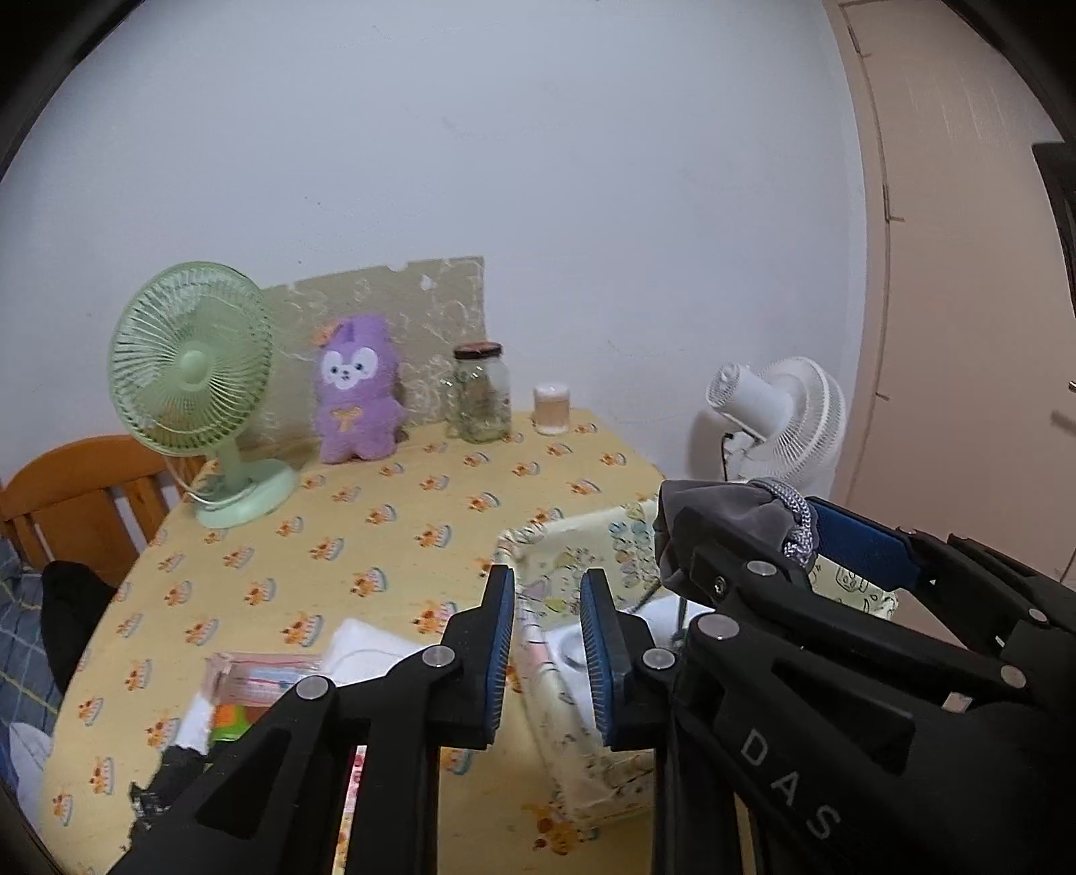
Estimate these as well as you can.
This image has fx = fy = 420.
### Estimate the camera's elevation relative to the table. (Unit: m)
0.238 m

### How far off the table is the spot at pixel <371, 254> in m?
0.298 m

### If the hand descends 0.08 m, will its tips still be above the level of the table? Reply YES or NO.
YES

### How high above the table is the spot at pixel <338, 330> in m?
0.186 m

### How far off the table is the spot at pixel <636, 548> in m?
0.071 m

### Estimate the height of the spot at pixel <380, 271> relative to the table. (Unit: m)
0.268 m

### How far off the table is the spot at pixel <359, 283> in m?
0.253 m

